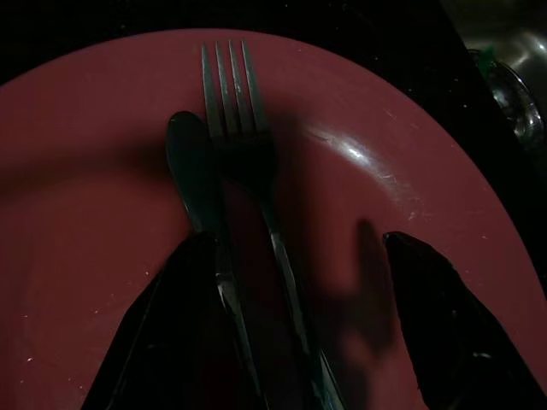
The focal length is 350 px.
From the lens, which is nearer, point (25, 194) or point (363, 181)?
point (25, 194)

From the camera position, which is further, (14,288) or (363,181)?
(363,181)

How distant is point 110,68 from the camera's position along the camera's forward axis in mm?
120

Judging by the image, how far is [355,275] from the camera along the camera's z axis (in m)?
0.123

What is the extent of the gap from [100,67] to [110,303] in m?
0.079

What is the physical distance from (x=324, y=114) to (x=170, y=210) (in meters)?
0.071

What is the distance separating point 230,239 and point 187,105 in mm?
52

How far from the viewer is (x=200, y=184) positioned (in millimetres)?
113

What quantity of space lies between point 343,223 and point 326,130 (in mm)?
39

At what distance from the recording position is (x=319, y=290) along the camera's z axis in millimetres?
118

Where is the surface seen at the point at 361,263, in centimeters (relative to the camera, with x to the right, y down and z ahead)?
(3.2, 2.2, 12.5)

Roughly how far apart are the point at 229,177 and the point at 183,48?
2.07 inches

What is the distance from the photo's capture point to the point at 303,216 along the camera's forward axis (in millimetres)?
126

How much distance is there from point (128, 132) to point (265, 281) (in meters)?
0.067

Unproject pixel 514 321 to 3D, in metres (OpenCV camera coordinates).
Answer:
(0.083, 0.041, 0.118)

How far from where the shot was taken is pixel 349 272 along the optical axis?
4.84 inches

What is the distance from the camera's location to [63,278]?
101 mm

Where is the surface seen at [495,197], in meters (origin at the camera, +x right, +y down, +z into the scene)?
(0.085, -0.002, 0.132)

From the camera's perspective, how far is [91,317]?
100 millimetres

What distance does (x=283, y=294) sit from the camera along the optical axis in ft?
0.351

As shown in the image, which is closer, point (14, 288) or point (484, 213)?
point (14, 288)
